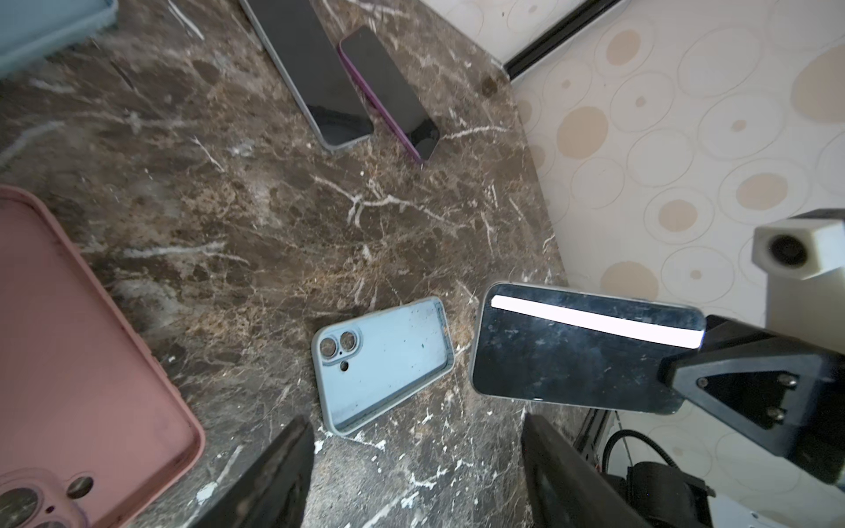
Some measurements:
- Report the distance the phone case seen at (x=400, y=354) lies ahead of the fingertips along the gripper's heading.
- In the gripper's forward direction, the gap from the tips to the phone case seen at (x=400, y=354) measures 14.9 centimeters.
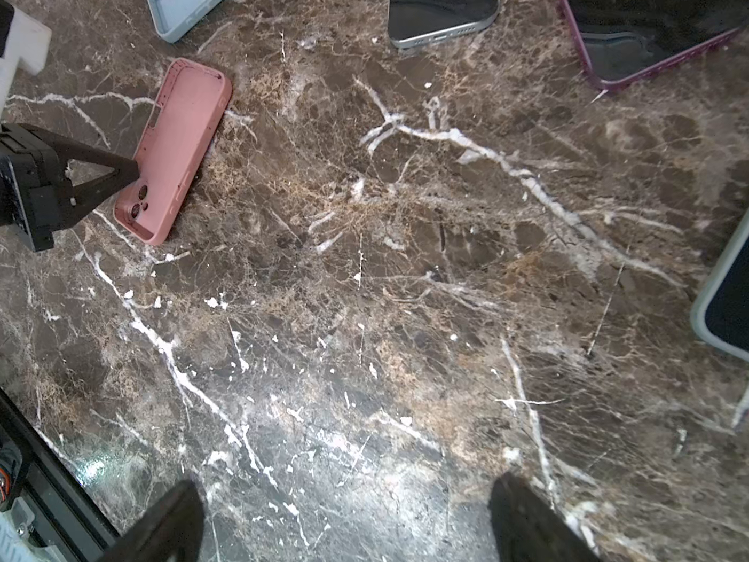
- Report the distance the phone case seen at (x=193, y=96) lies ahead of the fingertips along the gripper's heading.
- In the gripper's forward direction, the gap from the tips to the phone case seen at (x=193, y=96) measures 29.5 centimeters.
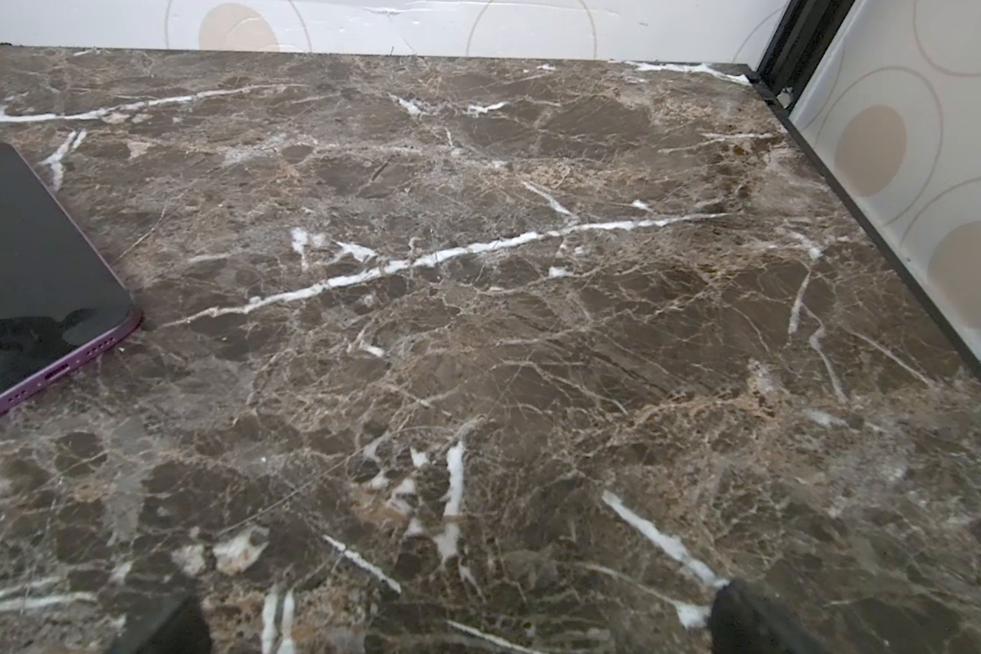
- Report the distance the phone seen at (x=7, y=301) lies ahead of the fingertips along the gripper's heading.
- In the gripper's forward direction, the gap from the tips to the phone seen at (x=7, y=301) measures 12.9 centimeters.
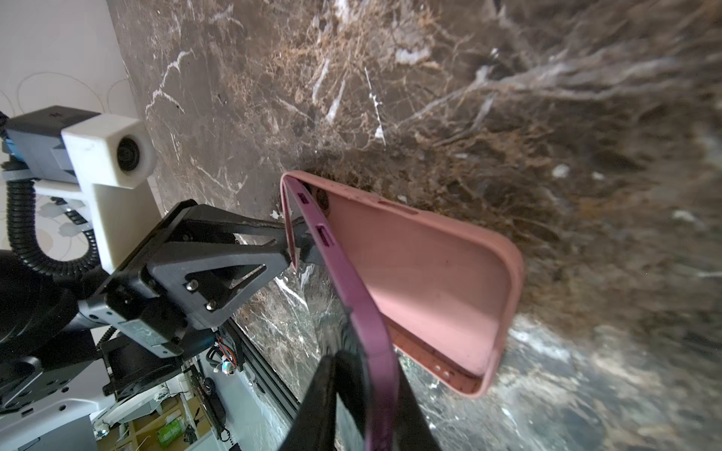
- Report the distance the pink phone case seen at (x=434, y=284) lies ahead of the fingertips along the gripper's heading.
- In the gripper's forward direction, the gap from the tips to the pink phone case seen at (x=434, y=284) measures 3.2 centimeters.
